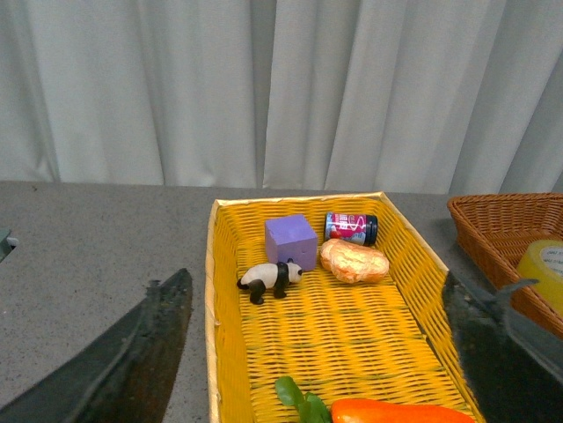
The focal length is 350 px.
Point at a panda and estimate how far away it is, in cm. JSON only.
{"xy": [262, 277], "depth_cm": 43.3}
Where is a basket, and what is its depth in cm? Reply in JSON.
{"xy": [358, 339], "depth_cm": 40.7}
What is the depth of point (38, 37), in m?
0.543
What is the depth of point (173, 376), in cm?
8.9
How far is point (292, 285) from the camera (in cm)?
47.9
